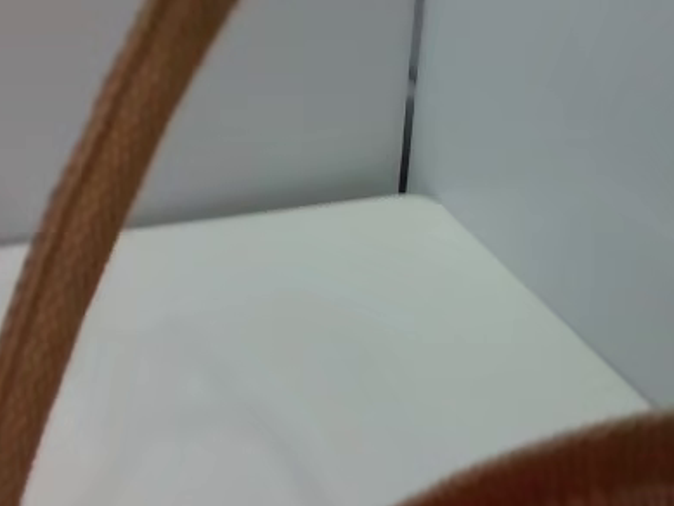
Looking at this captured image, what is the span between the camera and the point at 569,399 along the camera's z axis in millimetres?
618

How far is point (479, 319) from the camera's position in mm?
693

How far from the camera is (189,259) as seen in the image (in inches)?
29.30

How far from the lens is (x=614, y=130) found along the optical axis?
62.3 centimetres

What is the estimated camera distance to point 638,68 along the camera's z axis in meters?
0.593

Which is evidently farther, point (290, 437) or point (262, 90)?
point (262, 90)

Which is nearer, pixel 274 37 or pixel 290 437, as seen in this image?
pixel 290 437

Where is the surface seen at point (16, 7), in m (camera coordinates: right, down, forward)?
(-0.217, -0.166, 0.704)

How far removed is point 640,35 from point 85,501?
1.267 feet

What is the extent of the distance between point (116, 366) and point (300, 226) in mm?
225

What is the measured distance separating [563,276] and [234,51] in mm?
303

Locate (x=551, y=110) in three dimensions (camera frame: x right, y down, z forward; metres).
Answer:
(0.140, -0.093, 0.684)

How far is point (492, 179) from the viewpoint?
771mm

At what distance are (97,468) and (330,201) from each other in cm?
40.3

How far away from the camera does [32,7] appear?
0.708 meters

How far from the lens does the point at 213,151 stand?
2.730 ft

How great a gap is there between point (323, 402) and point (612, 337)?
0.188 metres

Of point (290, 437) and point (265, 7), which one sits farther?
point (265, 7)

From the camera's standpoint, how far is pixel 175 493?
52.8 cm

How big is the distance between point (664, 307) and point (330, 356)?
19.7 cm

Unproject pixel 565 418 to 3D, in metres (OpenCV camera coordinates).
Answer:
(0.129, 0.093, 0.603)
